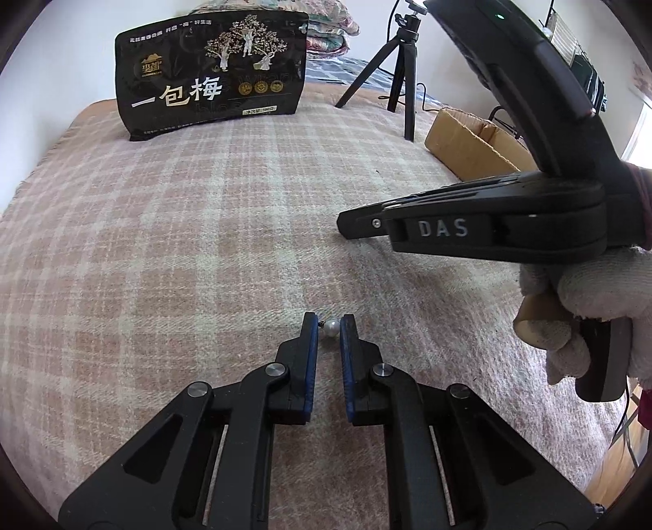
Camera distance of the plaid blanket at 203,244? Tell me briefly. Measured from the camera, the plaid blanket at 203,244 is 142 millimeters away.
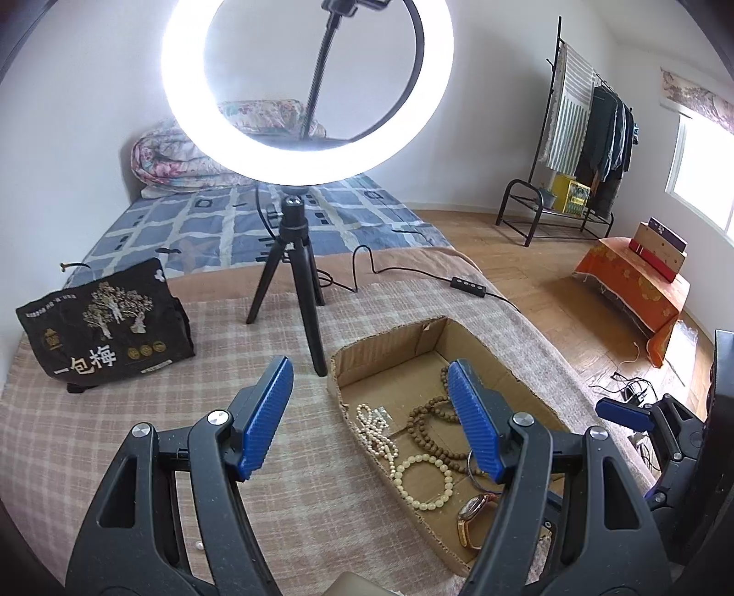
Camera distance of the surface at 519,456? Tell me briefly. Measured from the camera, the surface at 519,456 is 58 millimeters away.
